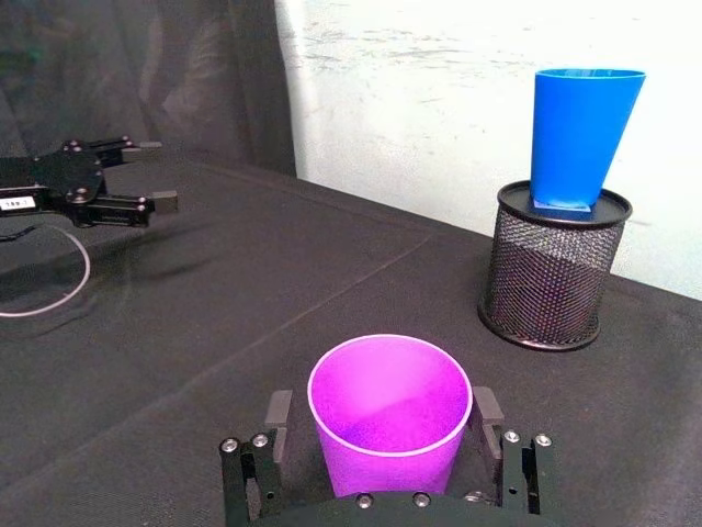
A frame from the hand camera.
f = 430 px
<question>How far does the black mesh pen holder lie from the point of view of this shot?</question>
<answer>0.279 m.</answer>
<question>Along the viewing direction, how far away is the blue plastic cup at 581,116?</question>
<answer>0.255 m.</answer>
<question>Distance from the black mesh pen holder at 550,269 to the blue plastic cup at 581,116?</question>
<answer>0.095 m.</answer>
